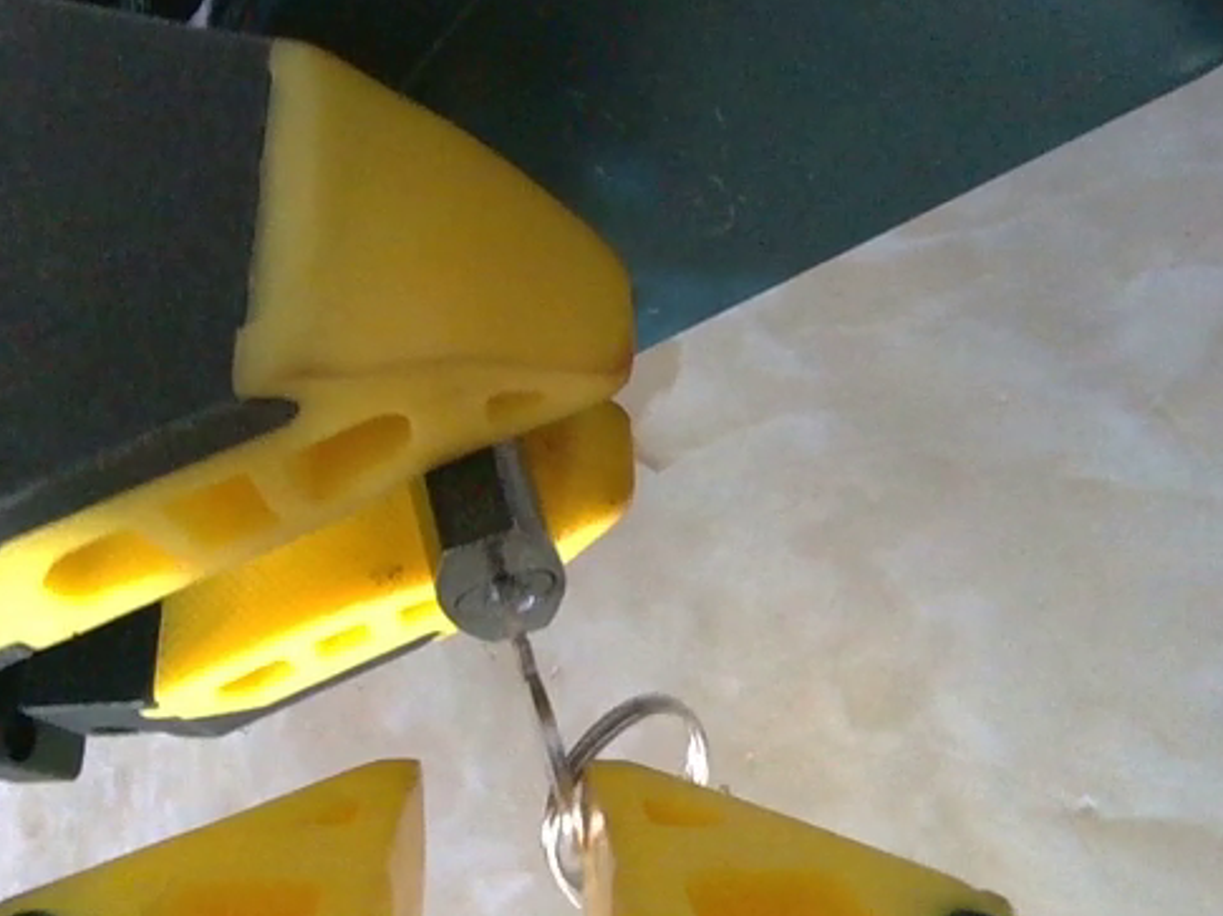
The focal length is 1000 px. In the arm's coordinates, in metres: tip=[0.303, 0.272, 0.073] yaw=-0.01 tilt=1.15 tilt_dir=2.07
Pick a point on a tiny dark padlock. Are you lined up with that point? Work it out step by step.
Tiny dark padlock: pixel (492, 548)
Where the gripper would land if lowered straight down: (842, 844)
Offset right in the image ≈ 0.005 m (as if seen from straight overhead; perspective puts the point's pixel left of the landing spot)
Offset up in the image ≈ 0.023 m
Image right, in the arm's axes = (cos(yaw), sin(yaw)) = (cos(-0.01), sin(-0.01)) = (1.000, -0.010)
Image up, in the arm's axes = (-sin(yaw), cos(yaw)) = (0.010, 1.000)
Move = offset right · image right + offset up · image up = 0.005 · (1.000, -0.010) + 0.023 · (0.010, 1.000) = (0.005, 0.023) m
Target = tip + move = (0.303, 0.272) + (0.005, 0.023) = (0.308, 0.295) m
Length of the move = √(0.005² + 0.023²) = 0.024 m
Lined up (within 0.02 m)? 0.024 ≥ 0.02, so no
